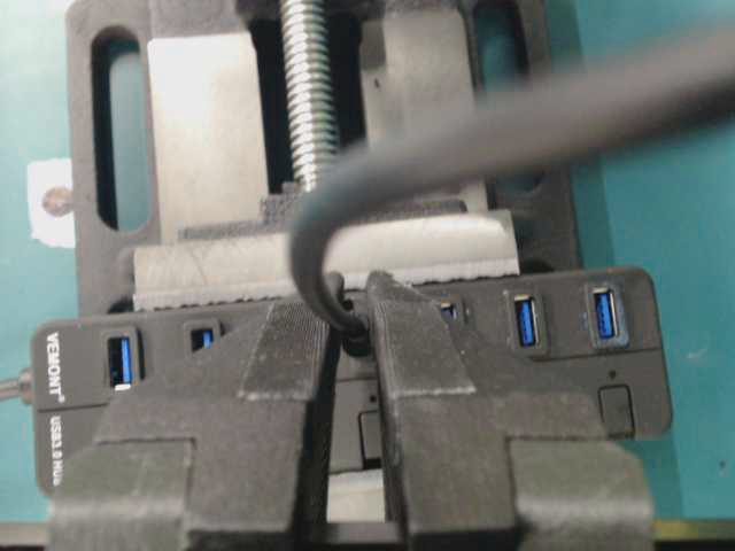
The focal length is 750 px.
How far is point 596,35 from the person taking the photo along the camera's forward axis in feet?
0.861

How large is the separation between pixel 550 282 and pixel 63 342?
0.415 feet

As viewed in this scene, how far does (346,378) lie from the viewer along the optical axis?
19.1 cm

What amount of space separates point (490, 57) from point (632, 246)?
0.268 feet

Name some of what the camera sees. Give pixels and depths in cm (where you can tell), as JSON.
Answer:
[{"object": "hub", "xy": [574, 367], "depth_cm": 19.3}, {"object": "USB", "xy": [350, 326]}]

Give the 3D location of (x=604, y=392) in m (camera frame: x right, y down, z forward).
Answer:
(0.062, 0.028, 0.192)

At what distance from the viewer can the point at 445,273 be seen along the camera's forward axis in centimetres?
19.6

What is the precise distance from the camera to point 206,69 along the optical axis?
0.748ft

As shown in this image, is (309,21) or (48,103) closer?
(309,21)

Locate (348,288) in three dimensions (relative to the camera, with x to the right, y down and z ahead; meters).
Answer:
(-0.004, 0.001, 0.195)

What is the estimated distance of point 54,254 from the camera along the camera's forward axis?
0.824ft

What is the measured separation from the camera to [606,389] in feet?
0.630

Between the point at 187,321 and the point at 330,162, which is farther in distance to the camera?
the point at 330,162

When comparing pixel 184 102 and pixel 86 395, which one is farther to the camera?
pixel 184 102

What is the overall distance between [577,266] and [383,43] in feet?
0.309

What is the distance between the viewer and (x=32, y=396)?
0.616ft

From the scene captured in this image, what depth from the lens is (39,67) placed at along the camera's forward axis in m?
0.259

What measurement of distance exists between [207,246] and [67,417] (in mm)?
56
